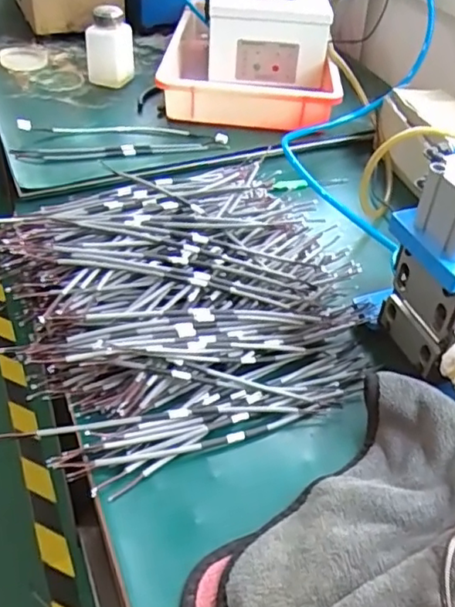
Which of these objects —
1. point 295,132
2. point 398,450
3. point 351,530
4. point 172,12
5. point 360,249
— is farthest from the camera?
point 172,12

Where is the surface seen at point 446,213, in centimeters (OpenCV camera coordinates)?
(15.5, -6.3, 40.0)

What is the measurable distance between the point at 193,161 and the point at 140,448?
0.39 m

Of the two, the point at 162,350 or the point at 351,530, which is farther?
the point at 162,350

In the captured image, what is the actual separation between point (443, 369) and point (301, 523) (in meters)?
0.16

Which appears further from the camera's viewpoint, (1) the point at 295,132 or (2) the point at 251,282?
(1) the point at 295,132

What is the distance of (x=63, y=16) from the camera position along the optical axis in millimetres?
996

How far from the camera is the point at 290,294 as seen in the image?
20.54 inches

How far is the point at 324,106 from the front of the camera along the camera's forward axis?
2.444 feet

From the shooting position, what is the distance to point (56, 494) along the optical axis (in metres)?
1.22

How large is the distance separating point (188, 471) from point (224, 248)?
188mm

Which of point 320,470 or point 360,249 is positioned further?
point 360,249

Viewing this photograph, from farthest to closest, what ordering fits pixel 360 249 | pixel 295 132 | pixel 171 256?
pixel 295 132
pixel 360 249
pixel 171 256

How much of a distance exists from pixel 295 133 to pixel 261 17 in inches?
7.42

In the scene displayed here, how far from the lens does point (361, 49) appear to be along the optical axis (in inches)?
36.29

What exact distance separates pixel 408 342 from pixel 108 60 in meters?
0.61

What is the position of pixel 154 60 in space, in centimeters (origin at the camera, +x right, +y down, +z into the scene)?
(-12.1, -39.9, 93.6)

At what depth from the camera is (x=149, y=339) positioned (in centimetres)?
46.7

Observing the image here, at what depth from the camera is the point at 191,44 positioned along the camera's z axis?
995 millimetres

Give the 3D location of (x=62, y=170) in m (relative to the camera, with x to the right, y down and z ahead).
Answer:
(-0.189, -0.154, 0.673)

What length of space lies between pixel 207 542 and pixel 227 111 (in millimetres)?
545

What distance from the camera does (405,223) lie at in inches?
17.18

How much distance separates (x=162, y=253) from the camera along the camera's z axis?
50.6cm
